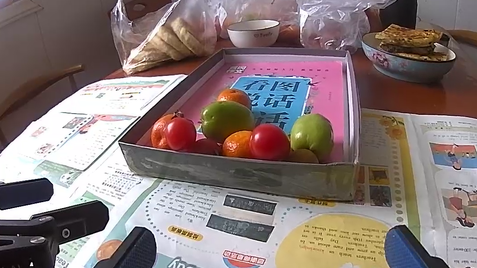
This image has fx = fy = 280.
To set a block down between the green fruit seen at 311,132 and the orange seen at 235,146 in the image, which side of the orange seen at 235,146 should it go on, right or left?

Right.

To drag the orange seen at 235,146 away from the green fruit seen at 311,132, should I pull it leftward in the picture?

Yes.

